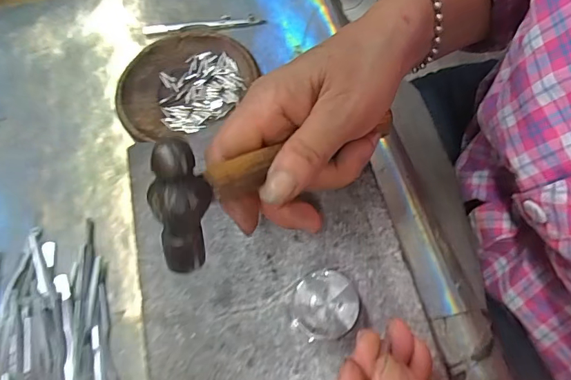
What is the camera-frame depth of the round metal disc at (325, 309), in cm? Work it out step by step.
Edge pixels: (325, 268), (325, 341)
Physical size across the line of sight ≈ 3.9 cm
Size in the image = 341 − 268 = 73 px
Focal length ≈ 430 px
Distance = focal length × physical size ÷ size in the image = 430 × 3.9 ÷ 73 = 23.0 cm
